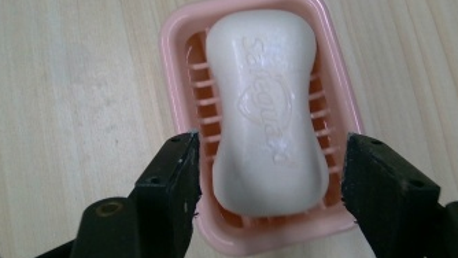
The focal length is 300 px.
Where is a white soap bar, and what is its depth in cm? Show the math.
Position in the image: (269, 168)
Edge pixels: (256, 11), (273, 214)
Size in the image = sqrt((273 - 256)^2 + (214 - 11)^2) = 204 px
Physical size: about 8.8 cm
Depth = focal length * physical size / size in the image = 300 * 8.8 / 204 = 12.9 cm
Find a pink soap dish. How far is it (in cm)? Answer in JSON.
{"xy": [242, 236], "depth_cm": 13.3}
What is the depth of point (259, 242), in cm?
13.2
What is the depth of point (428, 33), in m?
0.177
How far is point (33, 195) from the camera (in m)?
0.164
